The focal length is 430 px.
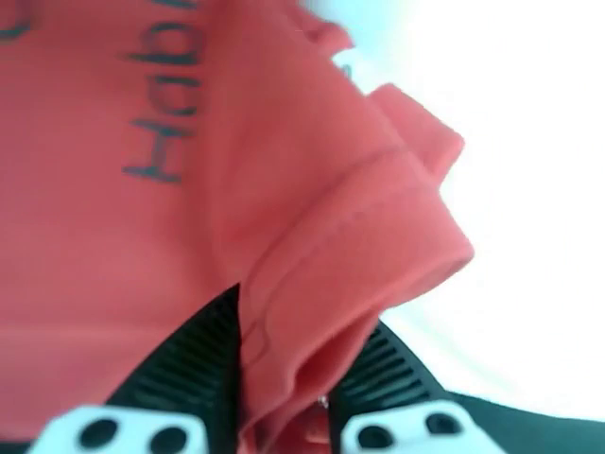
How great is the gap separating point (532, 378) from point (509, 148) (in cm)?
9.2

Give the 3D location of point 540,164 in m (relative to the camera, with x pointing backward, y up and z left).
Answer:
(-0.140, 0.018, -0.079)

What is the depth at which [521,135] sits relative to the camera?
0.450 feet

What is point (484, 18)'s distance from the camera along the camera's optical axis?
0.13 m

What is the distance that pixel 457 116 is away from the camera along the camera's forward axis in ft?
0.44

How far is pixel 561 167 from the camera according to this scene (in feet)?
0.46

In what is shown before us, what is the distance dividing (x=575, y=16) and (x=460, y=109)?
1.60 inches

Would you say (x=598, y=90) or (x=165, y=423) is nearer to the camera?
(x=165, y=423)

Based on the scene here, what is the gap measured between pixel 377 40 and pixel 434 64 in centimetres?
1.9

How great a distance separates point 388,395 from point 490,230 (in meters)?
0.08

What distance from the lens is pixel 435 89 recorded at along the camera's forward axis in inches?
5.23

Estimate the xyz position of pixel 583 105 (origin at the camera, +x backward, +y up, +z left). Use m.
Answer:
(-0.134, 0.036, -0.089)

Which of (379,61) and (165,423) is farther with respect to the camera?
(379,61)

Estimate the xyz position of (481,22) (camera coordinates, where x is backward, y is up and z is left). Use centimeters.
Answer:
(-12.7, 5.8, -5.4)

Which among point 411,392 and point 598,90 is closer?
point 411,392

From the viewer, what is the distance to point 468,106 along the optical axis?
0.441 feet

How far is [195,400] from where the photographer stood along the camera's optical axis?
86 mm

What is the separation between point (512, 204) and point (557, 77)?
0.136 feet

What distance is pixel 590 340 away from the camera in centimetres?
16.1

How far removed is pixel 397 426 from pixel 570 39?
0.12 m

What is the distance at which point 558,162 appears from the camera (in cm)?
14.0
